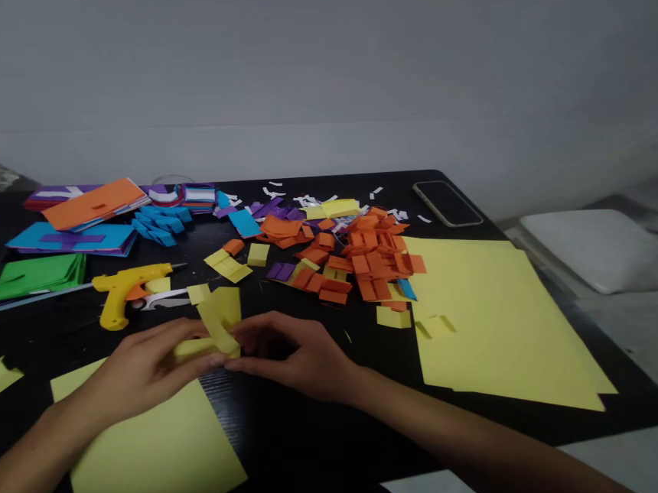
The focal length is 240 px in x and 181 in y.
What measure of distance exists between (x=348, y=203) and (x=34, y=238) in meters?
0.516

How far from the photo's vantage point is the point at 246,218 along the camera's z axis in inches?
16.33

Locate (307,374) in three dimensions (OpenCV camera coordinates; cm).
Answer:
(-1.9, 15.4, 21.7)

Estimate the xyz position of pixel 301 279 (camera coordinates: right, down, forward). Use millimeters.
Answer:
(-40, 63, 359)

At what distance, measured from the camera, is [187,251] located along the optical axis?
35.9cm

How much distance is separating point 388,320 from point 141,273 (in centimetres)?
35.4

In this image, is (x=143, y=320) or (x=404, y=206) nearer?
(x=143, y=320)

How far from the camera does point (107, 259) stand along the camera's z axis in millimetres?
312

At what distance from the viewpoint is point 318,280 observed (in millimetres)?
362

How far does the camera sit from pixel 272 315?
0.230 meters

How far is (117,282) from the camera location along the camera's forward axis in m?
0.257

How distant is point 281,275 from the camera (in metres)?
0.351

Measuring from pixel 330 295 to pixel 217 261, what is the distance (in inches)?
7.04

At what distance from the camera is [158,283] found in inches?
11.80

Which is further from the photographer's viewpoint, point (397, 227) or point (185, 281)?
point (397, 227)

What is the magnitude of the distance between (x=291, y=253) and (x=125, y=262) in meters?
0.278

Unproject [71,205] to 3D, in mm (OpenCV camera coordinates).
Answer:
(-399, -91, 295)

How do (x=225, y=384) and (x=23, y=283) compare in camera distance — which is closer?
(x=23, y=283)

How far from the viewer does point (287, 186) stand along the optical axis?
20.00 inches

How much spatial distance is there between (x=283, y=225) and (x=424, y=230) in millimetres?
263

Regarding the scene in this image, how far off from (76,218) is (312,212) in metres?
0.379
